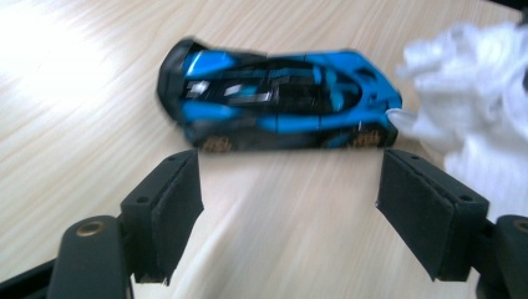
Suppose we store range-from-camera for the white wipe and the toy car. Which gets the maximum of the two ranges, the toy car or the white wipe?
the toy car
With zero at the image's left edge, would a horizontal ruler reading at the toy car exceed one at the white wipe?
no
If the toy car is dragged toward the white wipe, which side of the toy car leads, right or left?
right
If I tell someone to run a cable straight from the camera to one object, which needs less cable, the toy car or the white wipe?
the white wipe
